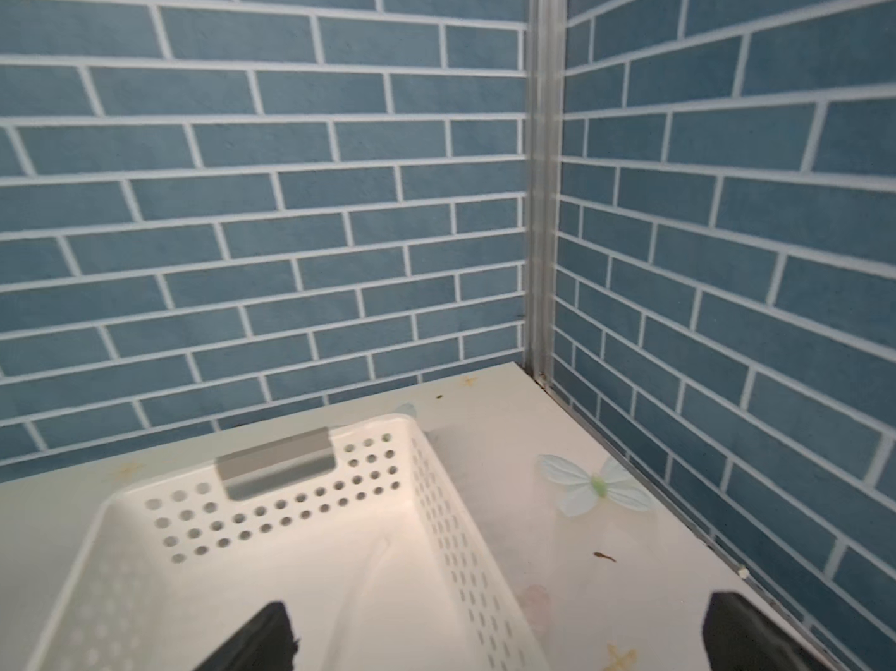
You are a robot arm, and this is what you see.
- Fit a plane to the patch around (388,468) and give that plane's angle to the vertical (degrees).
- Approx. 6°.
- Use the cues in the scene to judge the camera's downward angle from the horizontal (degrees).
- Approx. 21°.
